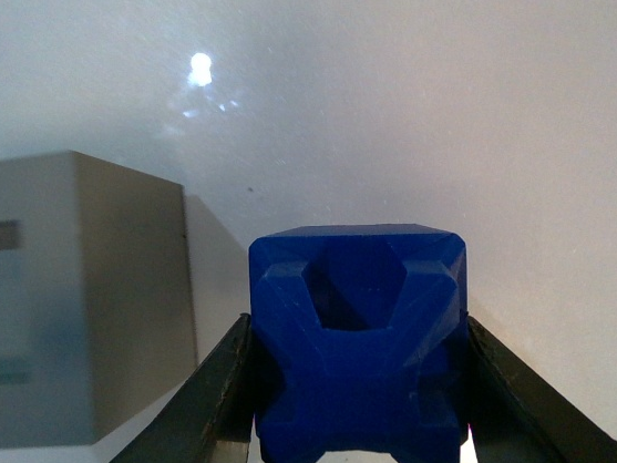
| measured depth of the surface at x=280, y=420 | 80 mm. |
| distance the surface at x=189, y=327 to the surface at x=259, y=43 | 131 mm. |
| camera range to the surface at x=259, y=43 | 202 mm. |
| the surface at x=396, y=132 camera depth | 193 mm. |
| camera distance difference the surface at x=70, y=175 vs the surface at x=358, y=404 | 53 mm. |
